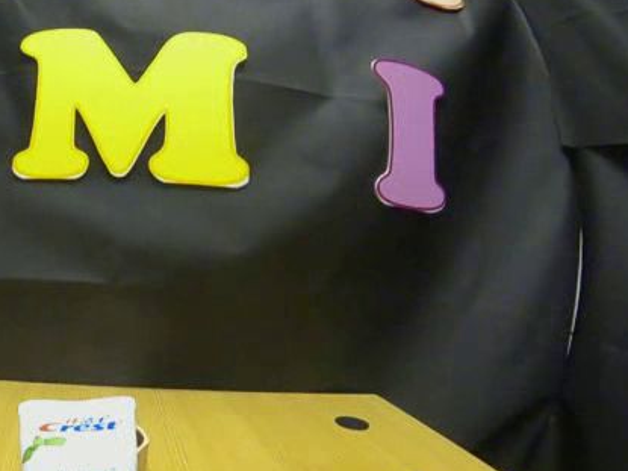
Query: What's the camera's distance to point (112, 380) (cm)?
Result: About 60.2 cm
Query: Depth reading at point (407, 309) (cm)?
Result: About 81.3 cm
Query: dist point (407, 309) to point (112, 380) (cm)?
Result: About 49.8 cm
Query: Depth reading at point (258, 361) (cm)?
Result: About 69.9 cm
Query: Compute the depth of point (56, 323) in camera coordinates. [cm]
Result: About 57.6 cm
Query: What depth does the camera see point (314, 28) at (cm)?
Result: About 80.9 cm
